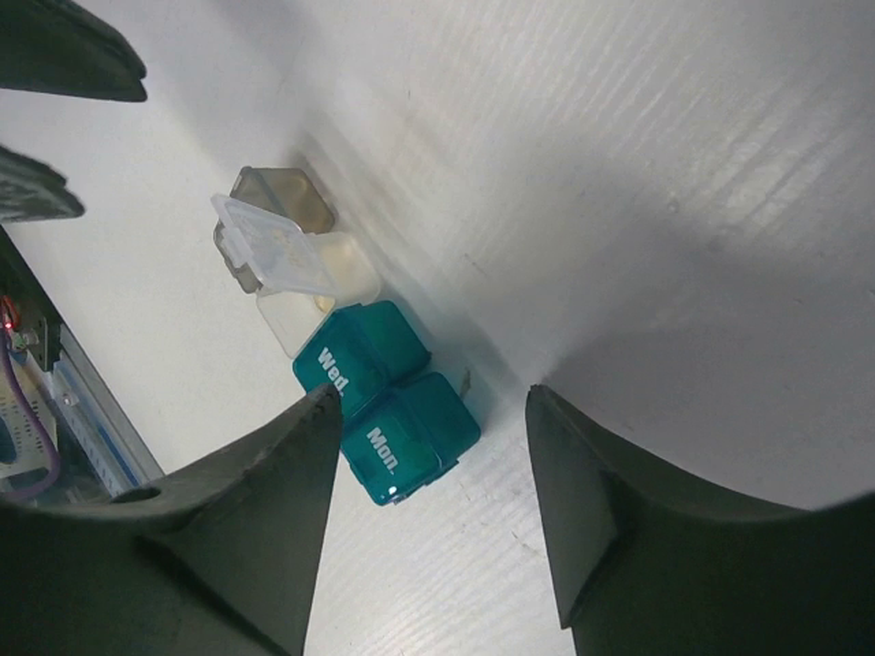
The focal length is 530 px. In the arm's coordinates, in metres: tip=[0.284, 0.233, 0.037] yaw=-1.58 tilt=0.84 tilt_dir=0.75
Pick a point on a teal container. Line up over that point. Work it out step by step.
Teal container: at (365, 347)
Spot straight below the gripper: (475, 373)
Gap right in the picture ≈ -0.024 m
Gap up in the picture ≈ 0.010 m
Picture right, in the arm's axes = (cos(yaw), sin(yaw)) = (cos(-1.58), sin(-1.58)) = (-0.009, -1.000)
Picture up, in the arm's axes = (-sin(yaw), cos(yaw)) = (1.000, -0.009)
Move = gap right × picture right + gap up × picture up = -0.024 × (-0.009, -1.000) + 0.010 × (1.000, -0.009) = (0.010, 0.024) m
Target = tip + move = (0.284, 0.233) + (0.010, 0.024) = (0.294, 0.257) m
Distance to move = √(0.010² + 0.024²) = 0.026 m
Already lined up (within 0.02 m)? 0.026 ≥ 0.02, so no
